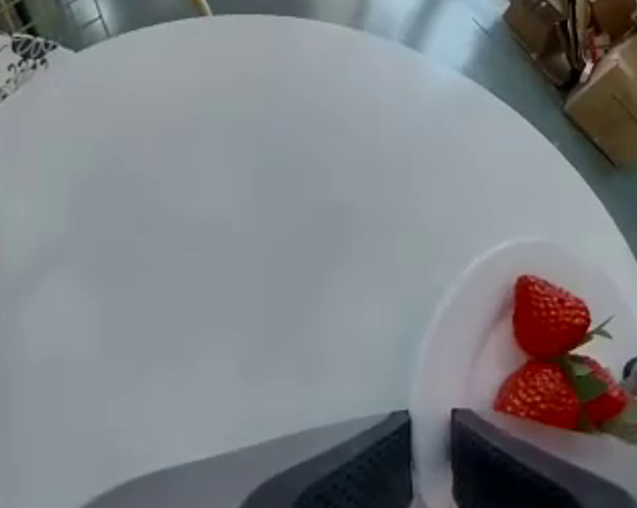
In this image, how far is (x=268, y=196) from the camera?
0.487 ft

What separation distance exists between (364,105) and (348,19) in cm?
174.9

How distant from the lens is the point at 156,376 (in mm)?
116

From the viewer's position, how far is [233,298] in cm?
13.0

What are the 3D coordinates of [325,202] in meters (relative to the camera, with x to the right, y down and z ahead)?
(0.003, -0.024, 0.151)

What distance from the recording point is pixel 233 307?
0.129 metres

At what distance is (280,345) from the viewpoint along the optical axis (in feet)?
0.411

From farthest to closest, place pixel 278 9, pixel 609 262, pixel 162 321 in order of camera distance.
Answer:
pixel 278 9 > pixel 609 262 > pixel 162 321

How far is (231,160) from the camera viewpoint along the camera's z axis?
0.502 ft

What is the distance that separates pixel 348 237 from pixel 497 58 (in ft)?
6.966

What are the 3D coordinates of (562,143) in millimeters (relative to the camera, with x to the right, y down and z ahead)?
(1338, -669, 1335)

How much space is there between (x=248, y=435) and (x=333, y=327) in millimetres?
54

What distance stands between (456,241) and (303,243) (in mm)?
80

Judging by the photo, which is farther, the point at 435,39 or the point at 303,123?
the point at 435,39

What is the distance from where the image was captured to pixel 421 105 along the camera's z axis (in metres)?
0.189

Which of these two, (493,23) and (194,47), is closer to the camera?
(194,47)

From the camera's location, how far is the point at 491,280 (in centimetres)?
12.6

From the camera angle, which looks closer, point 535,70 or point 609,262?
point 609,262

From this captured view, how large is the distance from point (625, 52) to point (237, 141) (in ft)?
7.205

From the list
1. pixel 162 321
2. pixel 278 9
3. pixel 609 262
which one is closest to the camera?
pixel 162 321

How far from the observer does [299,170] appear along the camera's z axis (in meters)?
0.156

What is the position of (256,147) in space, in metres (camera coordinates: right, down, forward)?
(-0.032, -0.052, 0.157)

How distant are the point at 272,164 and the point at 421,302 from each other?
9.9cm
